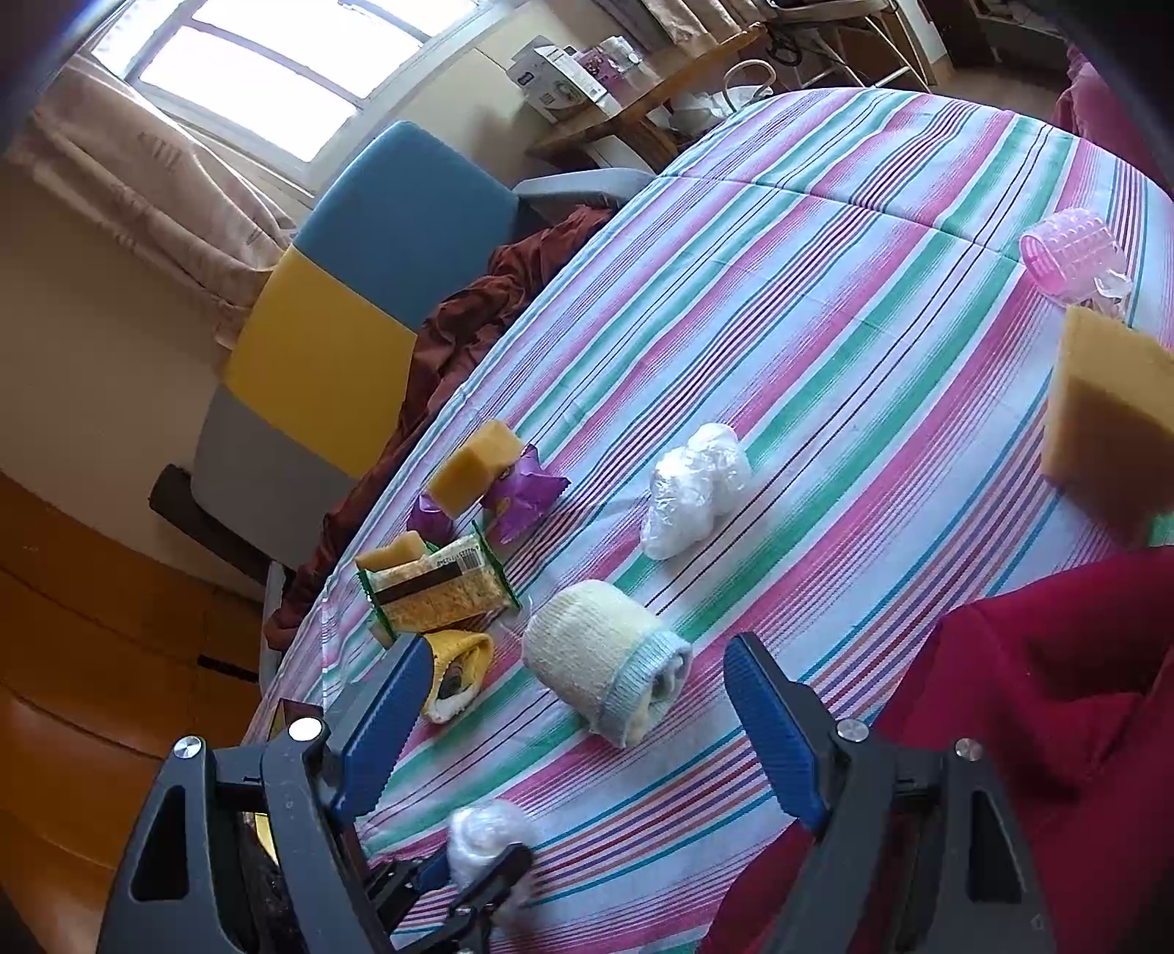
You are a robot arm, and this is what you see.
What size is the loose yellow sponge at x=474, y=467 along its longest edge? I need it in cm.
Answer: close to 7.6cm
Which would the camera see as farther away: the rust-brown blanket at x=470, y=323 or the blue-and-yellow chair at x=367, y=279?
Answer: The blue-and-yellow chair is the farther one.
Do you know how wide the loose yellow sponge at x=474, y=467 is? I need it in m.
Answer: It measures about 0.034m.
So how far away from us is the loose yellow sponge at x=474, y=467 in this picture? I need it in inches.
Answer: The camera is 11.5in from the loose yellow sponge at x=474, y=467.
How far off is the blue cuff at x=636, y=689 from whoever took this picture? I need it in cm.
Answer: Its depth is about 16.1cm.
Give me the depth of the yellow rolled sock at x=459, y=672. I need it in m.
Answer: The yellow rolled sock at x=459, y=672 sits about 0.266m away.
